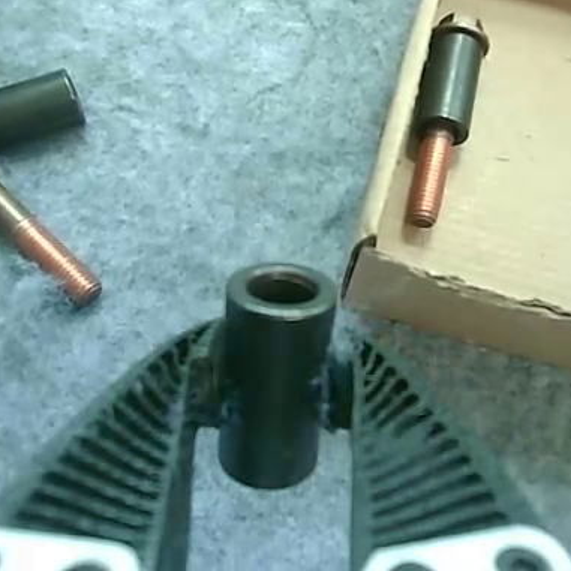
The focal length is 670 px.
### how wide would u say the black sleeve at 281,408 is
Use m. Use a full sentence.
The physical width of the black sleeve at 281,408 comes out to 0.017 m.

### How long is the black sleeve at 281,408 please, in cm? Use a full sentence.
End to end, the black sleeve at 281,408 spans about 4.0 cm.

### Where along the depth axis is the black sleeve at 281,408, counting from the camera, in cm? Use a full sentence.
The distance between the lens and the black sleeve at 281,408 is 11.6 cm.

